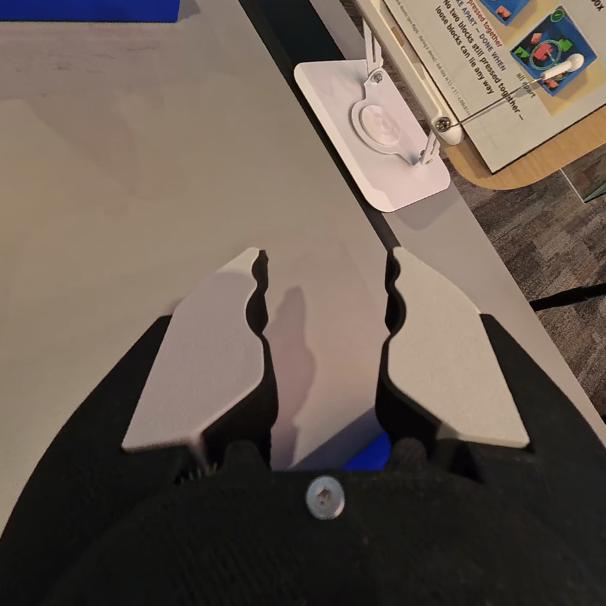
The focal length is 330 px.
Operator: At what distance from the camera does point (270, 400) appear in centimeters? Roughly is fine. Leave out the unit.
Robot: 8
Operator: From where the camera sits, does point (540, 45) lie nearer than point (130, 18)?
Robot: Yes.
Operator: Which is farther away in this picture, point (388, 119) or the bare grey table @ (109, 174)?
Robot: point (388, 119)
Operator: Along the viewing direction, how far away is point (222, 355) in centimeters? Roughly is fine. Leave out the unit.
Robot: 8
